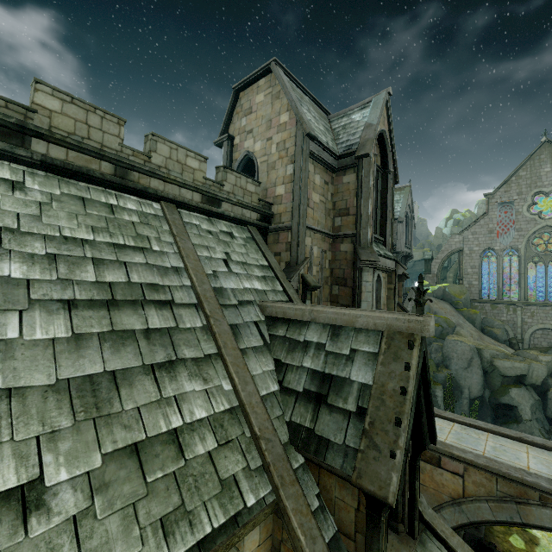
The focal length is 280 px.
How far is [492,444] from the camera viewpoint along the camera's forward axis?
11523 millimetres

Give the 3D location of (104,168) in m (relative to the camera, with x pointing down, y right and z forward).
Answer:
(-3.20, -5.10, 8.23)

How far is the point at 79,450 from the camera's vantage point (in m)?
4.11

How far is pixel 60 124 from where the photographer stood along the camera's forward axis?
7438 mm

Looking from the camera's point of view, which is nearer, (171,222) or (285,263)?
(171,222)

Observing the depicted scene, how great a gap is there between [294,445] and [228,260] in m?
6.12

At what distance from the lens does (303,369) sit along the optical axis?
7266mm

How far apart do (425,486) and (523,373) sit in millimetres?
19728

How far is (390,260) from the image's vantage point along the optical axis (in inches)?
602

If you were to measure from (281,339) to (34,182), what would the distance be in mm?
7614

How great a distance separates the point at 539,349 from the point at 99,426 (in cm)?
4248

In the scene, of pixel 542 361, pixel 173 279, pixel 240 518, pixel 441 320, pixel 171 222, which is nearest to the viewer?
pixel 240 518

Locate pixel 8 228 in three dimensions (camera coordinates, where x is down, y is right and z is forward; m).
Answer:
(-0.97, -5.52, 5.69)

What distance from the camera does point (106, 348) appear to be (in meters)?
5.33

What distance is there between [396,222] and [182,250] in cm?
3413

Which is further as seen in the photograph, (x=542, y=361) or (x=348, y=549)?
(x=542, y=361)

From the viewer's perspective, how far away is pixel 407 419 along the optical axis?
531cm

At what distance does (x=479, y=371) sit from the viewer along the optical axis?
973 inches

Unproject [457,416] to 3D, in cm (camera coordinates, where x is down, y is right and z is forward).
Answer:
(691, 895, 1360)

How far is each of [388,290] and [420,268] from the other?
177 ft

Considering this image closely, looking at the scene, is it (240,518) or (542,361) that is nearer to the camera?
(240,518)

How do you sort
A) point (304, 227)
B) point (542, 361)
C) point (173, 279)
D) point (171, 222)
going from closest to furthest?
point (173, 279) → point (171, 222) → point (304, 227) → point (542, 361)

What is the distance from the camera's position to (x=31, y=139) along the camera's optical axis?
7.00 metres
